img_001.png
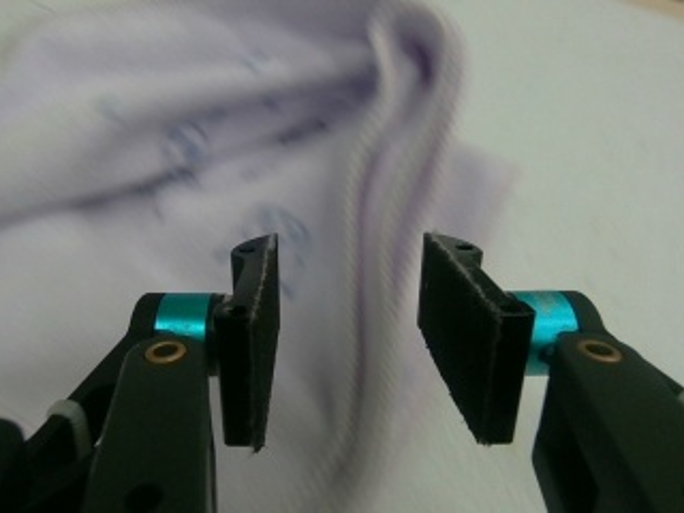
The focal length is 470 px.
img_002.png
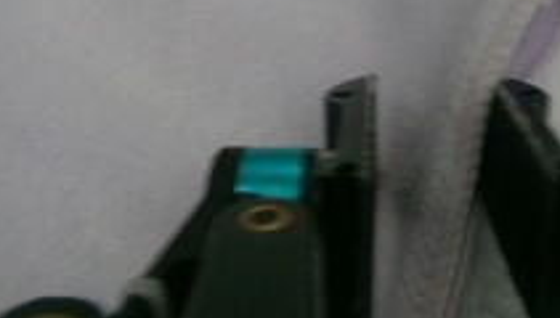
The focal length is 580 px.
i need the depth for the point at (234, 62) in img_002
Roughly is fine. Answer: 6 inches
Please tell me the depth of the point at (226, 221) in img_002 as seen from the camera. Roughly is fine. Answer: 3 inches
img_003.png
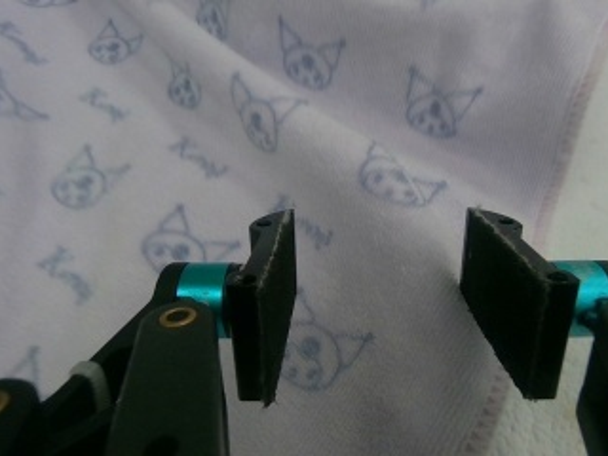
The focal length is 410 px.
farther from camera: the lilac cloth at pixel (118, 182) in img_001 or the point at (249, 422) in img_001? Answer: The lilac cloth at pixel (118, 182) in img_001
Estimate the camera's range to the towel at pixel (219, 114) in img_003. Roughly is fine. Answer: 6 inches
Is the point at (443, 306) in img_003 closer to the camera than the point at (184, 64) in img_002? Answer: Yes
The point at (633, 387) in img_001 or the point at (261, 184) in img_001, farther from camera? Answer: The point at (261, 184) in img_001
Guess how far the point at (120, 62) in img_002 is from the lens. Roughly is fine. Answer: 6 inches
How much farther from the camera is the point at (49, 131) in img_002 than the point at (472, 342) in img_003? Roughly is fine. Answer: 2 inches
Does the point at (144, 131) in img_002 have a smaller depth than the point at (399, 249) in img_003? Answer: No
